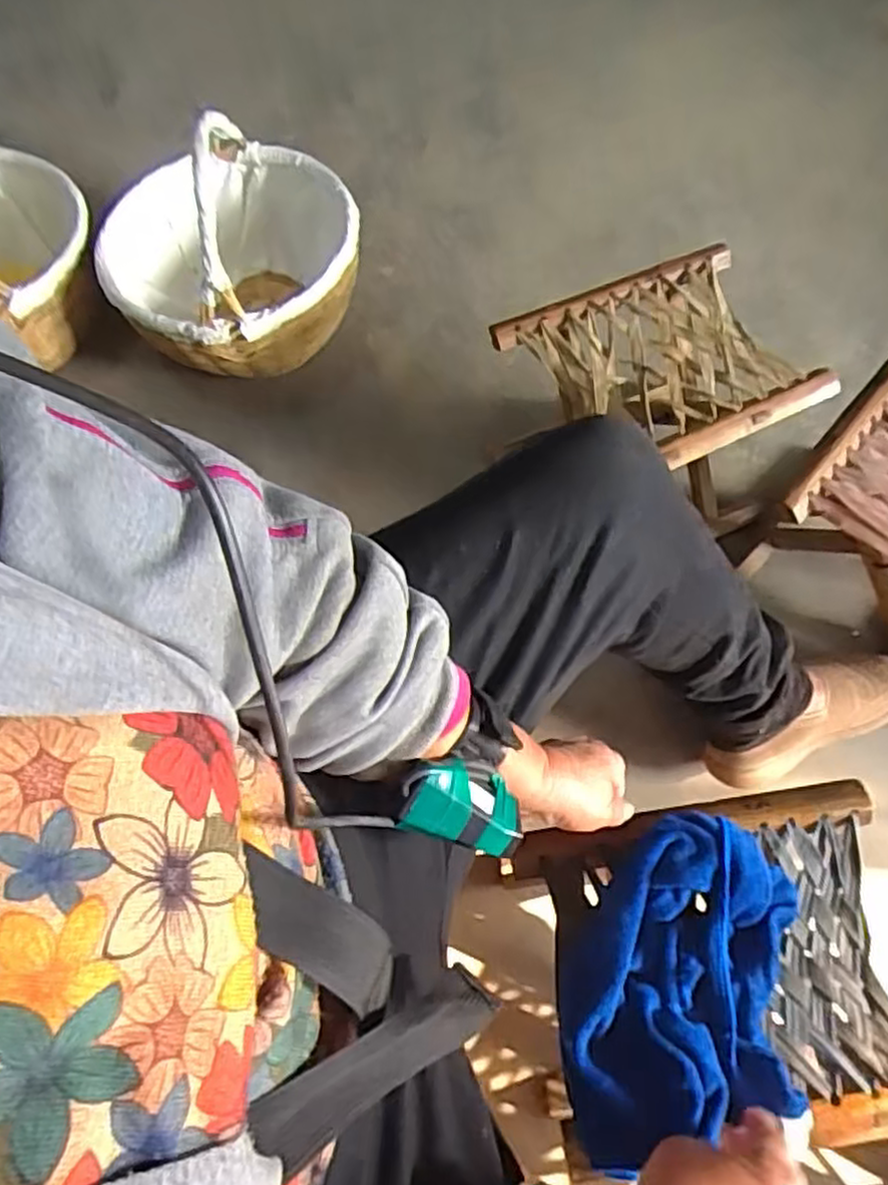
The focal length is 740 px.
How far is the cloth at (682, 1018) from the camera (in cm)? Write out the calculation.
Edges: (684, 813), (684, 1137)
Real size ≈ 21.7 cm
Size in pixels = 1137 - 813 = 324 px
Distance from the camera = focal length * real size / size in pixels = 740 * 21.7 / 324 = 49.6 cm
